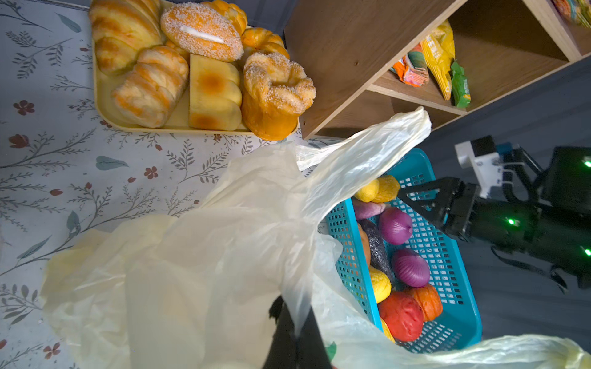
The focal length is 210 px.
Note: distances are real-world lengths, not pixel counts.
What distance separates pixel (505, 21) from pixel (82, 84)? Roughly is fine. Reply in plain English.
Around 27 inches.
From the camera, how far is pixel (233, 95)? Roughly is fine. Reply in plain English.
Somewhere near 13 inches.
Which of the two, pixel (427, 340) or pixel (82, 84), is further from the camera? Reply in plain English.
That's pixel (427, 340).
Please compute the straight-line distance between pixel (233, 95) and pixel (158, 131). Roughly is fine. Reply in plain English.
5 inches or so.
